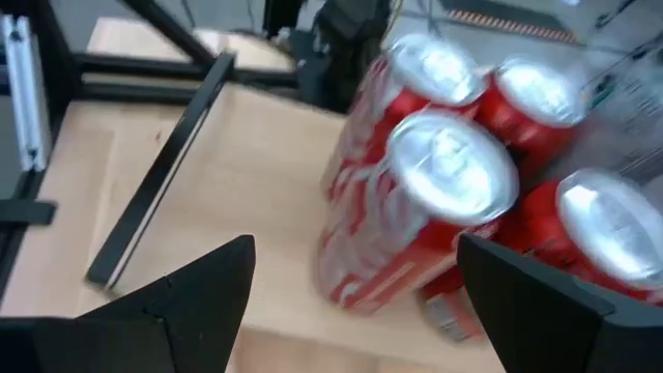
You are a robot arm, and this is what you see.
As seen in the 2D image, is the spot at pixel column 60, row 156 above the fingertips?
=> Yes.
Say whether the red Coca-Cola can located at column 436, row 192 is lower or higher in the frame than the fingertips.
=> The red Coca-Cola can located at column 436, row 192 is higher in the frame.
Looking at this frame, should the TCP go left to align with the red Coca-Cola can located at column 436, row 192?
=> No.
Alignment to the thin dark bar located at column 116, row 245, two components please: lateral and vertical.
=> Roughly 11.9cm to the left and 3.1cm down.
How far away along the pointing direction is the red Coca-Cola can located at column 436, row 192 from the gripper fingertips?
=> 2.0cm along the approach axis.
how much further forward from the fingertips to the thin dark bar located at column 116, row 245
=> 5.2cm ahead.
